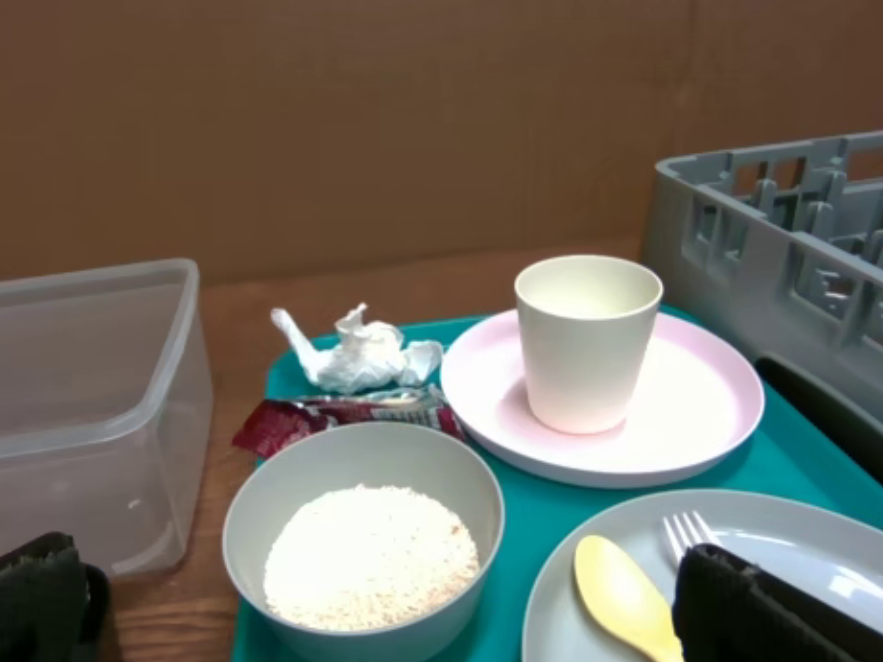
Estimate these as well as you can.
(1) If the cup slid a bit leftward in the camera's view, would the room between it and the gripper become smaller or larger?
Solution: smaller
(2) As seen from the camera, a string stretched from the cup to the gripper would run in which direction, right or left?
Solution: left
